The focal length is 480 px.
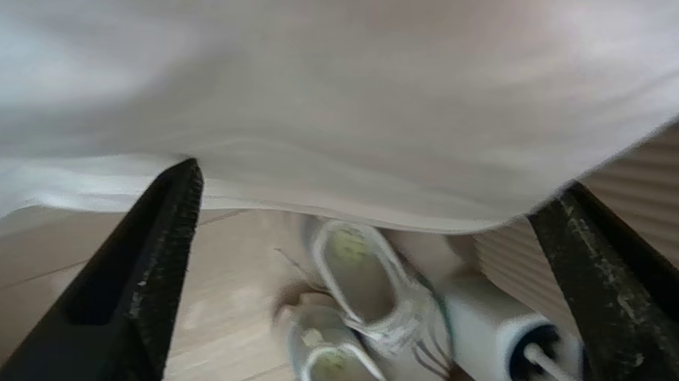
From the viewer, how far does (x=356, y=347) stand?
53.6 cm

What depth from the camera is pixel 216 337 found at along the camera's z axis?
60.9cm

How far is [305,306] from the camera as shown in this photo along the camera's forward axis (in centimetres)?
57.7

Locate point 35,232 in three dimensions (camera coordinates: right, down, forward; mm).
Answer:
(-343, 47, 532)

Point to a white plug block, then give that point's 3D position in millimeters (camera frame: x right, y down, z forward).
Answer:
[502, 339], at (183, 168, 537)

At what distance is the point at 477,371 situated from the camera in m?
0.59

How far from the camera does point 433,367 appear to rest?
1.971 ft

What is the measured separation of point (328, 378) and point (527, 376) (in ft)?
0.78

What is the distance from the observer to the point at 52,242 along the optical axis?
1.767 feet

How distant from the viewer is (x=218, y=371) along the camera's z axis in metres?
0.62

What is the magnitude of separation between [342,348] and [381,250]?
0.12m

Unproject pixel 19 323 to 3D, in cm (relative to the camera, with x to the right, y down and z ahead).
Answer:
(-37.3, 15.5, 54.7)

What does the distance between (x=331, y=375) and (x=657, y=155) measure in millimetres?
420

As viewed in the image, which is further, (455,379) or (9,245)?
(455,379)

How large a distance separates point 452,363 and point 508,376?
87 mm

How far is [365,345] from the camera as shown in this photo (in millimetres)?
556

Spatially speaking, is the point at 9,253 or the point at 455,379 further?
the point at 455,379
